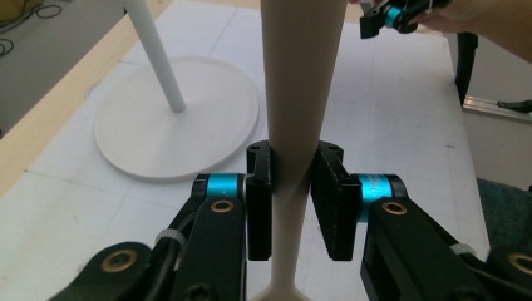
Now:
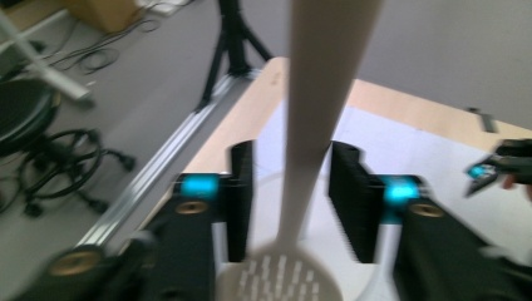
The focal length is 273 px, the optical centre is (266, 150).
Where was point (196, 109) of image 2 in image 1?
hidden
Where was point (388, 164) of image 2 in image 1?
hidden
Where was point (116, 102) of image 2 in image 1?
[16, 93]
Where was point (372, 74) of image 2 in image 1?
hidden
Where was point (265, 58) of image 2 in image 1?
hidden
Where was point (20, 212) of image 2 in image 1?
out of view
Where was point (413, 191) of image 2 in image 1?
on the gripper
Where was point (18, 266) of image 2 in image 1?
out of view
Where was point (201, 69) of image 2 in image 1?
hidden
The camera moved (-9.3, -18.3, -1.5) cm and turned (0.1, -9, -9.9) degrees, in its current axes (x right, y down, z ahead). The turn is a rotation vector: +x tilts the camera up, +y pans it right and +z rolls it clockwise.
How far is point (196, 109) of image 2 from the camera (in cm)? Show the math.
Match in image 1: hidden, so can't triangulate
Depth by eye ≈ 138.3 cm
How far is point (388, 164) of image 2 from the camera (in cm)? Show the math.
Match in image 1: hidden, so can't triangulate
Depth by eye ≈ 44.9 cm
